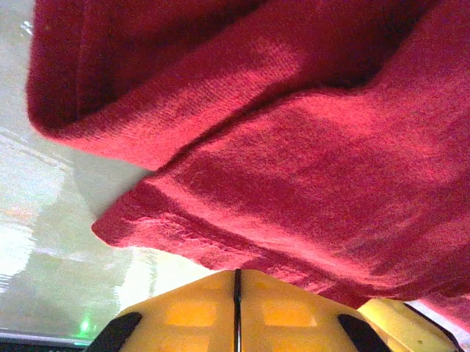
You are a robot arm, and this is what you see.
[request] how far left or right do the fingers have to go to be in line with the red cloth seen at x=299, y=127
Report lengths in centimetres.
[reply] The side offset from the fingertips to the red cloth seen at x=299, y=127 works out to 1.7 cm right.
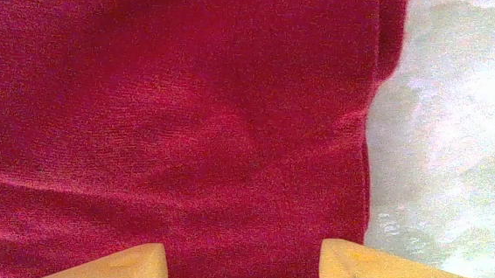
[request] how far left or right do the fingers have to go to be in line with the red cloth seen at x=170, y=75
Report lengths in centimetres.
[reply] The side offset from the fingertips to the red cloth seen at x=170, y=75 works out to 1.6 cm left.
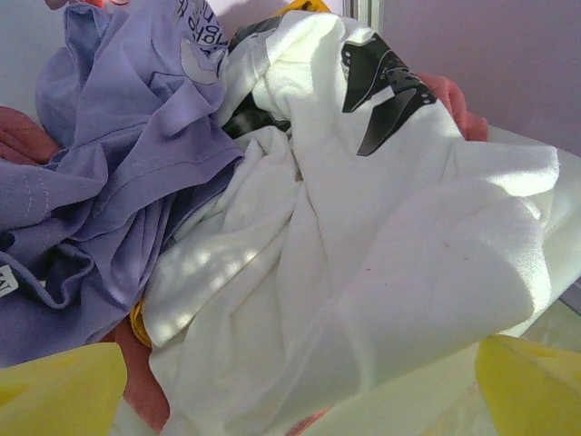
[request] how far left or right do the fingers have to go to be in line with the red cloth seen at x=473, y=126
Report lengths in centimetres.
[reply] The side offset from the fingertips to the red cloth seen at x=473, y=126 works out to 9.9 cm right.
